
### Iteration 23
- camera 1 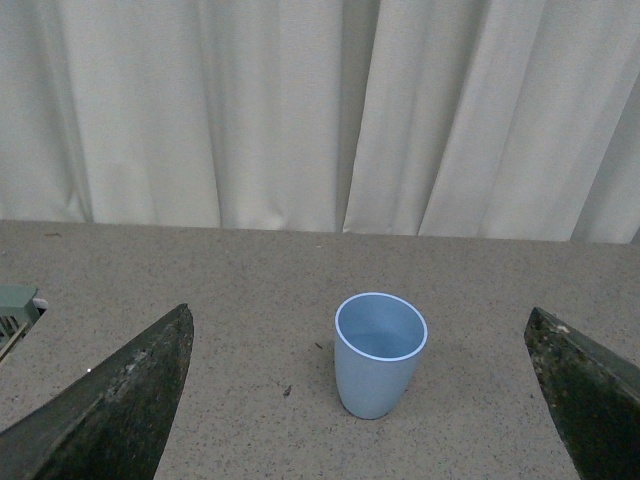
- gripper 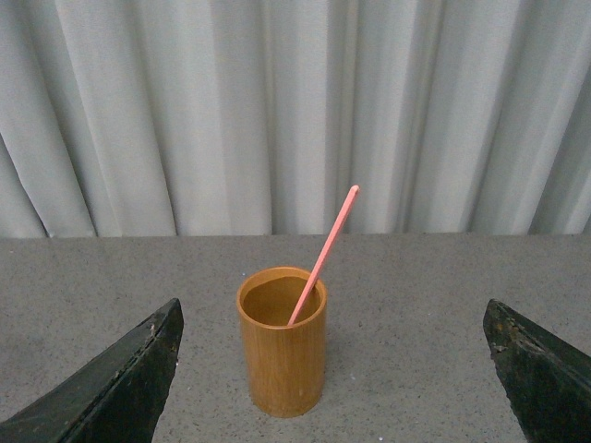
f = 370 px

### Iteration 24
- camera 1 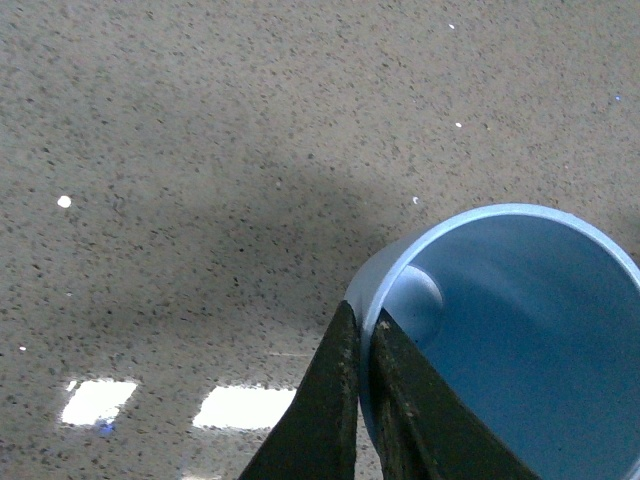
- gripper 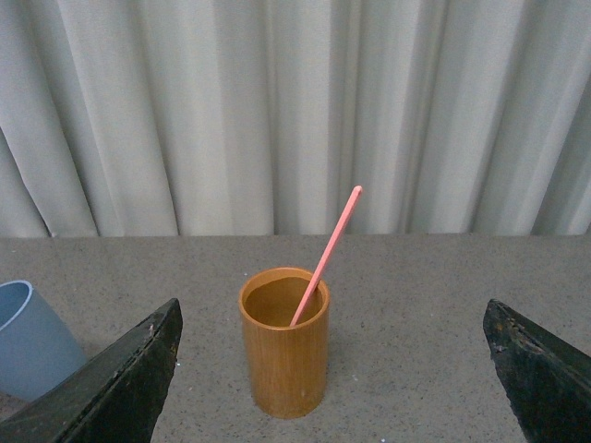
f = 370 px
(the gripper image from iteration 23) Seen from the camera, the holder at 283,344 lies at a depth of 308 mm.
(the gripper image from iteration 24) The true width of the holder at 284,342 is 75 mm.
